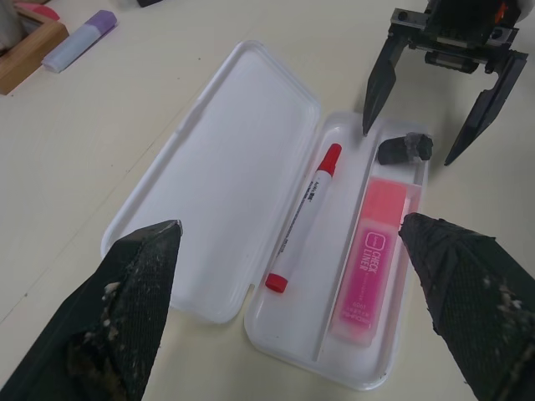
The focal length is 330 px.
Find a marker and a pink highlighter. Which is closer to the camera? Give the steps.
Marker: pixel (290, 250), depth: about 21.8 cm
Pink highlighter: pixel (359, 302), depth: about 19.2 cm
Compare the depths: 19.2 < 21.8
Answer: pink highlighter
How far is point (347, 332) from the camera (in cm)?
19.1
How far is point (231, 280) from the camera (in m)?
0.21
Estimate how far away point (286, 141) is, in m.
0.26
